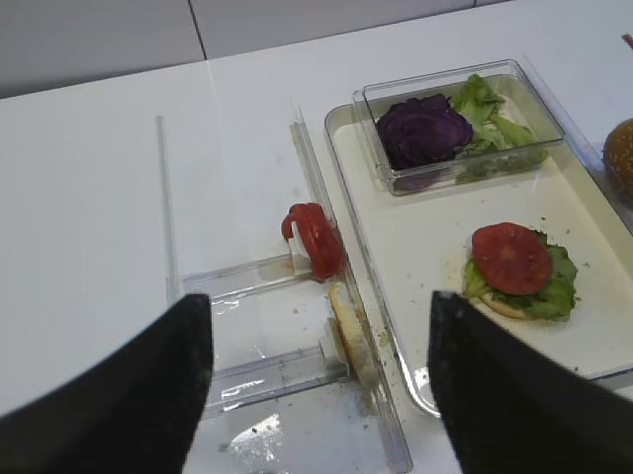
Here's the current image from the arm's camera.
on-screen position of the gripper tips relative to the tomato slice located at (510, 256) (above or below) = below
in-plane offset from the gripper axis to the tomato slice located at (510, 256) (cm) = right: 18.0, down: 13.0
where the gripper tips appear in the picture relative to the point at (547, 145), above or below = below
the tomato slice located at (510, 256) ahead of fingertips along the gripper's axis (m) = 0.298
